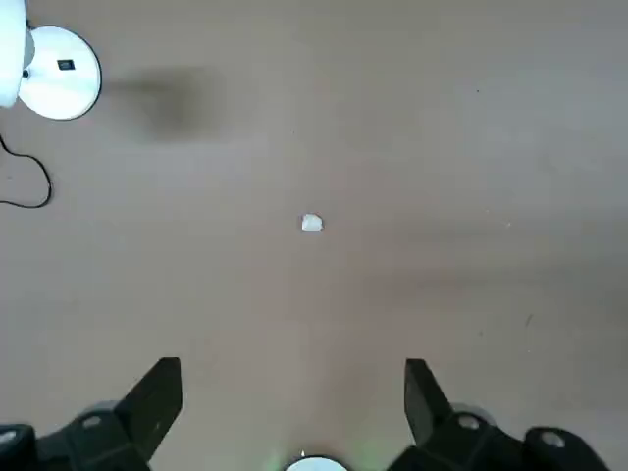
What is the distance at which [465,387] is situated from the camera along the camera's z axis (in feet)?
2.24

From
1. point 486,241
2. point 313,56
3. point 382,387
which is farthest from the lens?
point 382,387

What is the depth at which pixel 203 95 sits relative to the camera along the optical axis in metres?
0.61

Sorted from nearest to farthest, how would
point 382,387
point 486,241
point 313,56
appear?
point 313,56 < point 486,241 < point 382,387

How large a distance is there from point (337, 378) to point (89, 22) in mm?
721

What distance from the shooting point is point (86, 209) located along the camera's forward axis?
0.65 m

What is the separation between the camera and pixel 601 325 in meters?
0.66

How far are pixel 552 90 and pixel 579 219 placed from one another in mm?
214

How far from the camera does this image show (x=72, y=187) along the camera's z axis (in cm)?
64.3

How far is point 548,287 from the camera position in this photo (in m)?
0.65

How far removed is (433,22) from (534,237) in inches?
15.20

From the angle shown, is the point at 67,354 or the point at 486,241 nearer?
the point at 486,241

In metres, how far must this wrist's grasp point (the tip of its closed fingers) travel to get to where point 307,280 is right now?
0.50

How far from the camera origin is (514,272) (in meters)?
0.65

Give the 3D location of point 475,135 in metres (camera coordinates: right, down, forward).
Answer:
(0.258, -0.170, 0.612)

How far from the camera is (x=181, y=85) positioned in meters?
0.61

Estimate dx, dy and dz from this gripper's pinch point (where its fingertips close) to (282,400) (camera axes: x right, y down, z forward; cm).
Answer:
(-5.3, 24.3, 54.0)

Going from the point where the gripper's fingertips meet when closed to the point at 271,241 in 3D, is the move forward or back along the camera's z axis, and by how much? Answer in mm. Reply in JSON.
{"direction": "forward", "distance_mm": 492}

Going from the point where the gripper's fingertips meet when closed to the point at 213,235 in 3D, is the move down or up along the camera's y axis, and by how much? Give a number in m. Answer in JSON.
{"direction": "up", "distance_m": 0.059}

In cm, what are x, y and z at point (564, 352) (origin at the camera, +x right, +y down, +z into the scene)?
(44.1, 19.8, 66.7)

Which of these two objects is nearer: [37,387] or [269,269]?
[269,269]

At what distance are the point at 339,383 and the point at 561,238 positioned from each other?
0.46m

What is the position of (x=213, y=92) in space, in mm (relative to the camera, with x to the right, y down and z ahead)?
(-165, -239, 612)

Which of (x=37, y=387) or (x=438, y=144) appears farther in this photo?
(x=37, y=387)

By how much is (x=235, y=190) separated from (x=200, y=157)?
79 mm

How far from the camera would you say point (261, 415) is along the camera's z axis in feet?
2.30

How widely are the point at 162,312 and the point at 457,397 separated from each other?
553mm
